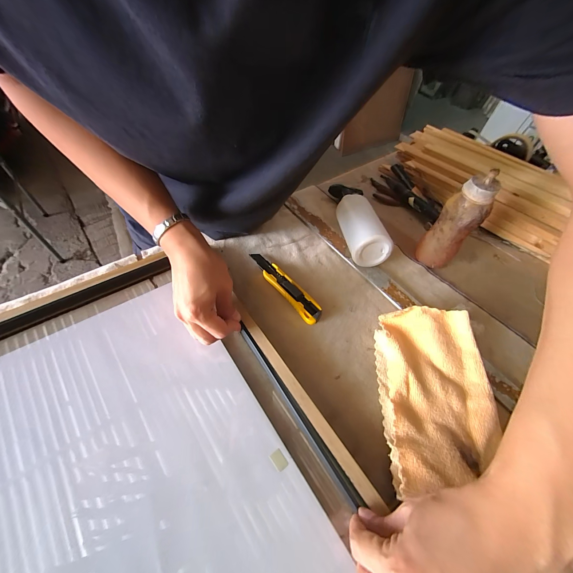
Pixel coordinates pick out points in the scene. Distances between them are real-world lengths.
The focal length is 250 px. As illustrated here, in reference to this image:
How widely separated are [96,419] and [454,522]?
287.9 cm

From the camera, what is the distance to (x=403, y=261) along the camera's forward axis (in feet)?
1.566

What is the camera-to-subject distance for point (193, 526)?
1.843 meters

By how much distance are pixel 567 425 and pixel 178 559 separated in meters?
2.530

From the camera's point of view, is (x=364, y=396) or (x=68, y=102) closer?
(x=68, y=102)

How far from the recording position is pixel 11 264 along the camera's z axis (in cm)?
137.9

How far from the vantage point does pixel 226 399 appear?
7.623 feet

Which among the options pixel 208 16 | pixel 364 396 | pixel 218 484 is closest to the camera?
pixel 208 16

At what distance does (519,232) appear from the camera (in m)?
0.520

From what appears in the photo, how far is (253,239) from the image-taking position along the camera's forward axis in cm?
48.4

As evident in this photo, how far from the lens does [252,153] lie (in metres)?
0.257

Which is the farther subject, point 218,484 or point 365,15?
point 218,484

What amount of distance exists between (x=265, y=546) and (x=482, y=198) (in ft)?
8.169

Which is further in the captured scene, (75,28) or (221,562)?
(221,562)

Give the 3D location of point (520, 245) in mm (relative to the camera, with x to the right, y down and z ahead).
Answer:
(478, -83, 515)

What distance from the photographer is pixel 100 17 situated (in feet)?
0.503

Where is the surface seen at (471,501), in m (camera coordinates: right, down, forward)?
(0.124, 0.144, 0.169)

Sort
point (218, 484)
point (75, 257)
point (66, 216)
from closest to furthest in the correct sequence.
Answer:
1. point (75, 257)
2. point (66, 216)
3. point (218, 484)

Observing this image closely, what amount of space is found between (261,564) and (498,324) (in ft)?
7.588

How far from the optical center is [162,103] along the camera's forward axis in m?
0.192

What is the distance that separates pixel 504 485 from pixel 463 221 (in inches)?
13.26

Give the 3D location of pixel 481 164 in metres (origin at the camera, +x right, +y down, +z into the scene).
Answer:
(0.450, -0.283, 0.582)

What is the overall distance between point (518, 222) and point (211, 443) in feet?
7.907
